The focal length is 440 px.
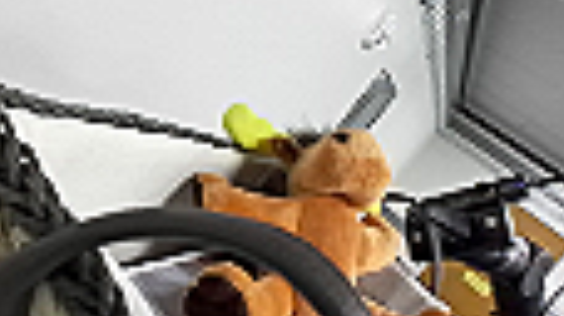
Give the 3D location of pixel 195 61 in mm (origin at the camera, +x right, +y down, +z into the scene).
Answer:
(-146, -162, 735)

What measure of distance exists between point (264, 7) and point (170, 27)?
0.199 metres

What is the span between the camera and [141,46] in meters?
0.628

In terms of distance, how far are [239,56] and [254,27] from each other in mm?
62

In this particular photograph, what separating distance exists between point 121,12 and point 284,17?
0.354m

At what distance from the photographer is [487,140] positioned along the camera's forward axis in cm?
363.2

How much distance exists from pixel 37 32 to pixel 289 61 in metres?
0.555

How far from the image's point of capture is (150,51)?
0.650m

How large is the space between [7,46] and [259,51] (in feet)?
1.524

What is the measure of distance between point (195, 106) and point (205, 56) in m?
0.110

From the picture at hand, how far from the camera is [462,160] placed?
363.8cm

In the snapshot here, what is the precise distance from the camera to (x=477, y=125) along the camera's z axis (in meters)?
3.662

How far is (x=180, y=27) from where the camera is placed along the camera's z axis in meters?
0.657

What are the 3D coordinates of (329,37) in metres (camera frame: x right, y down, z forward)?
(0.107, -0.279, 1.026)

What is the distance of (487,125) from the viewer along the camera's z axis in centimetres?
365.7

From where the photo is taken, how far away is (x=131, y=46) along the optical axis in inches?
24.16

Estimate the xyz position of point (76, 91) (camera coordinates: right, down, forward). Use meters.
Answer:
(-0.285, -0.093, 0.599)

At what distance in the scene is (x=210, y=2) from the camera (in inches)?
26.35
